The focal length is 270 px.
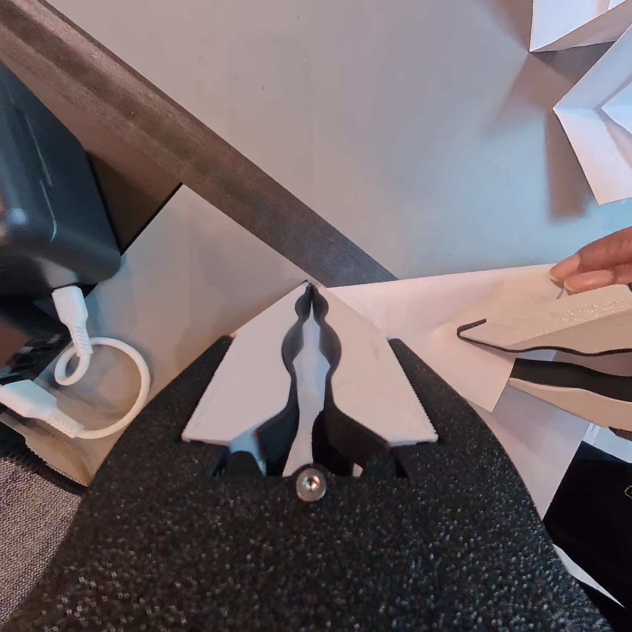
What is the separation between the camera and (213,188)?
14.7cm

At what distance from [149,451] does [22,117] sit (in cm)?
12.3

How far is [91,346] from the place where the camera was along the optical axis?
132mm

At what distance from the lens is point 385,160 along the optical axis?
0.17 meters

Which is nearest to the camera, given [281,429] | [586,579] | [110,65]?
[281,429]

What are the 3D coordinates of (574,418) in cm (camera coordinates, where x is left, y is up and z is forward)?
(-17.7, -7.0, 18.2)

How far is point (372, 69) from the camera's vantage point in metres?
0.17

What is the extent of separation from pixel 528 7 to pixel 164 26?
9.80 inches

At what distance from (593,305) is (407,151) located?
0.13 meters

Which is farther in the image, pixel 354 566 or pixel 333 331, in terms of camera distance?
pixel 333 331

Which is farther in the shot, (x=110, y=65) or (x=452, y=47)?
(x=452, y=47)

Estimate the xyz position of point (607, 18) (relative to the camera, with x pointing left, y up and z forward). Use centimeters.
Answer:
(-17.4, 17.8, 15.8)

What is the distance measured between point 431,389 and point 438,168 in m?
0.16

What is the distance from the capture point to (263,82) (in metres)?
0.15

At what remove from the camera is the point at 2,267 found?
0.09 meters

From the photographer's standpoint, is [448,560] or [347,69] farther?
[347,69]

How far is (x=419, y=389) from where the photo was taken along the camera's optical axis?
0.08 meters

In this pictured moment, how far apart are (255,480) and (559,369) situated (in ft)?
0.50

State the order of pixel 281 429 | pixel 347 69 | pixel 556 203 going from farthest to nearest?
pixel 556 203 > pixel 347 69 > pixel 281 429

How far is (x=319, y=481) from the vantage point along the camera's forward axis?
0.05m

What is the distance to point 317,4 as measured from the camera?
16.2 cm

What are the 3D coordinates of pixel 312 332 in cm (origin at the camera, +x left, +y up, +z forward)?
(0.2, -0.9, 15.3)

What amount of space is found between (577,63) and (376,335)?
277 millimetres
